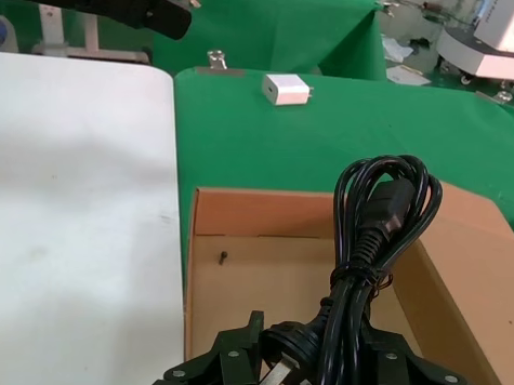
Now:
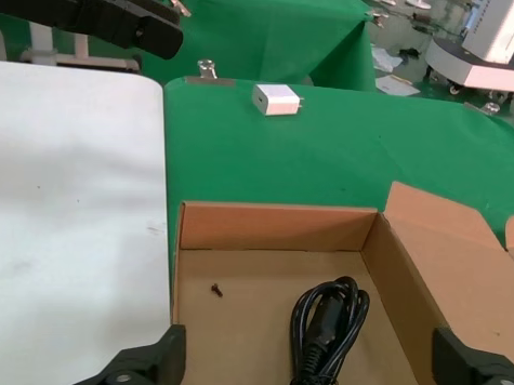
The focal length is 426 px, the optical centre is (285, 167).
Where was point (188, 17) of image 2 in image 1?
[198, 8]
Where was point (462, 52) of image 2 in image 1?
[474, 41]
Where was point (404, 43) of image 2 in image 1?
[414, 33]
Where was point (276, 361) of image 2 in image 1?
hidden
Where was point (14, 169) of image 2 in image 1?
[29, 159]
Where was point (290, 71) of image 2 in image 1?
[300, 62]
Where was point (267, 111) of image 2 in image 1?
[277, 101]
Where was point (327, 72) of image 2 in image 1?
[337, 63]
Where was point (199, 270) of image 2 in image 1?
[212, 256]
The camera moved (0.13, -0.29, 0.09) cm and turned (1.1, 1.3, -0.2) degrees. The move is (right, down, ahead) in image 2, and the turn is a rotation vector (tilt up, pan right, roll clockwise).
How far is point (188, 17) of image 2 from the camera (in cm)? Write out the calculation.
Match in image 1: (198, 8)
Lens distortion: small
Without the rotation = (198, 8) rotated by (-1.1, -1.3, 0.2) degrees = (189, 16)
Parallax in x = 189 - 188 = 1 px, too small to triangulate
Depth ≈ 104.7 cm
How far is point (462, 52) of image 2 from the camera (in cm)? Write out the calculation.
Match in image 1: (474, 41)
Lens distortion: small
Without the rotation = (474, 41) rotated by (-1.1, -1.3, 0.2) degrees = (462, 52)
Parallax in x = 462 - 462 = 0 px, too small to triangulate
Depth ≈ 298.3 cm
